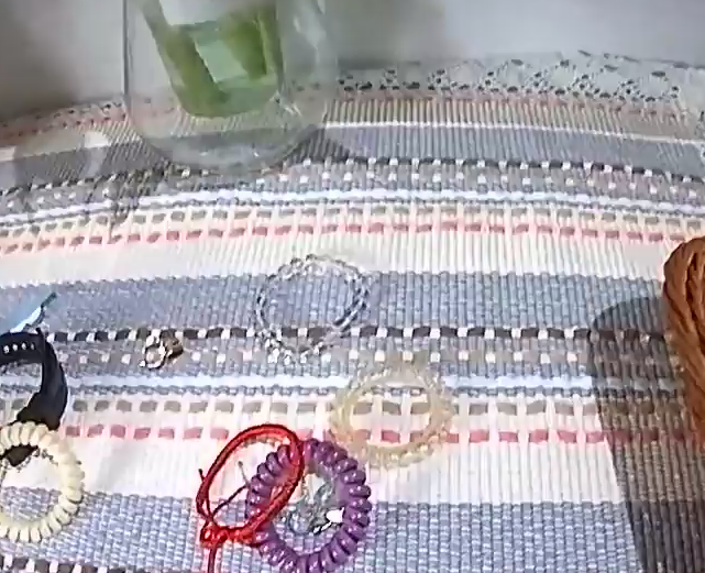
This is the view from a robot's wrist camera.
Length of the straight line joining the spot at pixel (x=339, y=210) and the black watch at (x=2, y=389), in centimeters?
20.8cm.

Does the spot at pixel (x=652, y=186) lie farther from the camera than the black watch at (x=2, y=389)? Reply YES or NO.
YES.

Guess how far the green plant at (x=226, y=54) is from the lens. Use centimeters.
34.8cm.

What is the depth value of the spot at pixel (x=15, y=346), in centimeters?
31.9cm.

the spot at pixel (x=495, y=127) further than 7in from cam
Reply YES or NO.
YES.

